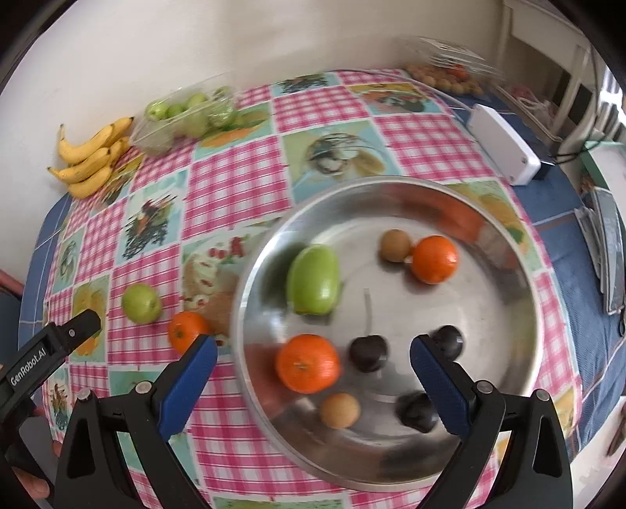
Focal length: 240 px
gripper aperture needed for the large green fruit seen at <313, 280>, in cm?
Something like 3.7 cm.
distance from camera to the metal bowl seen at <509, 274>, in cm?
14.7 cm, roughly.
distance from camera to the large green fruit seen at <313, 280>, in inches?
About 6.2 in.
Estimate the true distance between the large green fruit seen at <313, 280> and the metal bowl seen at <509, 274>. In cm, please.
Close to 16.1 cm.
